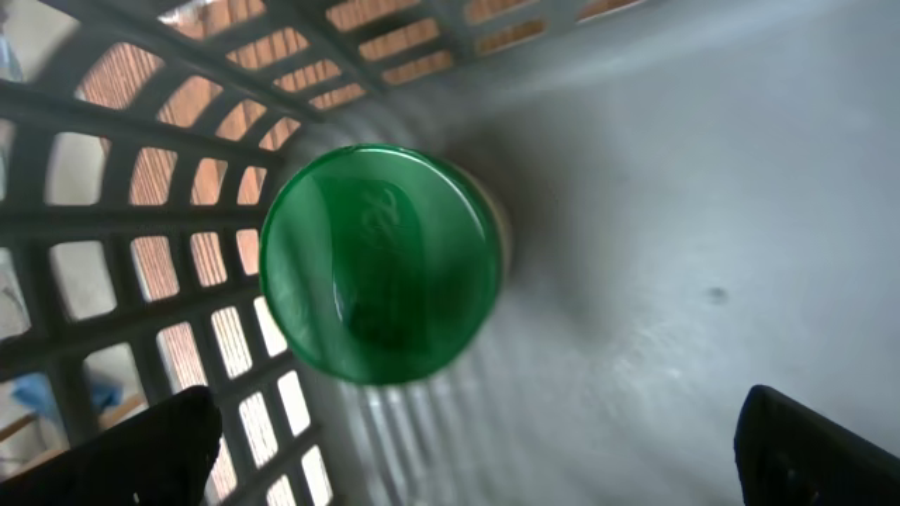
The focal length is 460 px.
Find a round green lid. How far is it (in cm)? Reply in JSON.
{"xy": [383, 255], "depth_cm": 11.9}
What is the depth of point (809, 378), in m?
0.180
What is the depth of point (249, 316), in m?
0.182
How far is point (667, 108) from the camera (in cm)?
17.9
